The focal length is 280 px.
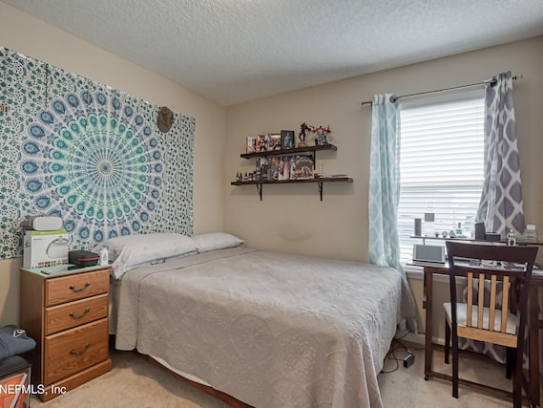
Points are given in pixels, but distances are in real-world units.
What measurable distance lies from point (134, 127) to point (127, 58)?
2.11ft

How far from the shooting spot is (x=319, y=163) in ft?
10.2

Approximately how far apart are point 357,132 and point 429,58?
34.8 inches

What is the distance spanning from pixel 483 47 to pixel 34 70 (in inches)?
142

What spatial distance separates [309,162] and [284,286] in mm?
1635

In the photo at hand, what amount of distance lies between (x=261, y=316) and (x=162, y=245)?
4.63 feet

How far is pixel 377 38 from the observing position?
2.29m

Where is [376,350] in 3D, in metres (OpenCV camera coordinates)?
(0.58, 0.81, 1.55)

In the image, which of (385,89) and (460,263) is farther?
(385,89)

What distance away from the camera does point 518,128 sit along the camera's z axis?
2287 millimetres

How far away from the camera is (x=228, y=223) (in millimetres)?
3823

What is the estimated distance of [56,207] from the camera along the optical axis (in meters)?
2.15

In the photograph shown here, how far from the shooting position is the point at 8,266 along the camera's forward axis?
1.91m

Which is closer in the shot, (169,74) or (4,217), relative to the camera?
(4,217)

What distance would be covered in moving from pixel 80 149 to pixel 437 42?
313 centimetres

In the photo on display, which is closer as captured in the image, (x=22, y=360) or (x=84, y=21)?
(x=22, y=360)

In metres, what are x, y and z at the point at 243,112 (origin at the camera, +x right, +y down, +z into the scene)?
(-0.38, -1.24, 3.73)

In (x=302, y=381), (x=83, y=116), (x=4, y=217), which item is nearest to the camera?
(x=302, y=381)

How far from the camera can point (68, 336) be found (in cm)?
181

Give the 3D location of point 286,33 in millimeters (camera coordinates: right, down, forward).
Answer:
(121, -1369, 2232)

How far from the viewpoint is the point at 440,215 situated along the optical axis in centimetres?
260

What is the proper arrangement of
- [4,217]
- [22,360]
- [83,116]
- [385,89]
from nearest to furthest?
[22,360]
[4,217]
[83,116]
[385,89]

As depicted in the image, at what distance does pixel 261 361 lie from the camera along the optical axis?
4.77 feet
